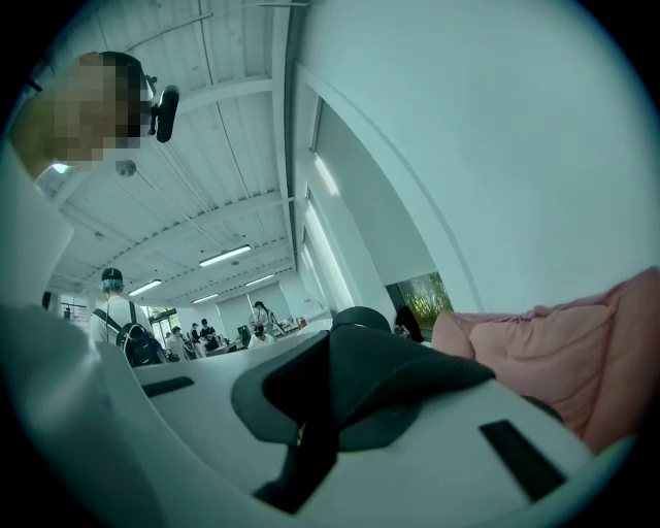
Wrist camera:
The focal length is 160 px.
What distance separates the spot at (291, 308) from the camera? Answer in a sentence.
I'd estimate 463 centimeters.
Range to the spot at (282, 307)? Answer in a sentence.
I'd estimate 467 centimeters.
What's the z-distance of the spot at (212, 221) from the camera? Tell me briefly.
218 centimeters.
